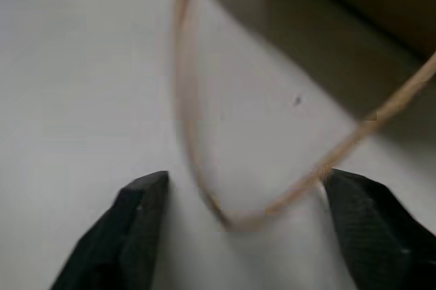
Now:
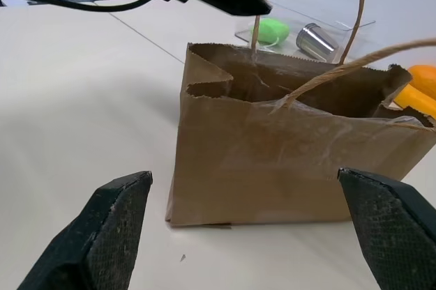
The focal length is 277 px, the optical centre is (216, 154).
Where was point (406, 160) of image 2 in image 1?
out of view
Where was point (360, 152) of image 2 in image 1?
out of view
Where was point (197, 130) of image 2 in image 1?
out of view
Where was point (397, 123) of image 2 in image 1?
out of view
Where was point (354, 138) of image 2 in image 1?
out of view
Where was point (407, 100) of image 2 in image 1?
out of view
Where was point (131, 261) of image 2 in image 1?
on the gripper
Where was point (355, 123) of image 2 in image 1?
out of view
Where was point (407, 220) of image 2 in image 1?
on the gripper
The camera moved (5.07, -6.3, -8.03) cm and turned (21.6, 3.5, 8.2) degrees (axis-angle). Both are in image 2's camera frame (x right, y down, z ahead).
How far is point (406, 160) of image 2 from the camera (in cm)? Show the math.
Match in image 1: out of view, so can't triangulate
Estimated depth ≈ 20.1 cm
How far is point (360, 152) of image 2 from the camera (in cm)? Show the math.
Match in image 1: out of view, so can't triangulate
Estimated depth ≈ 18.7 cm
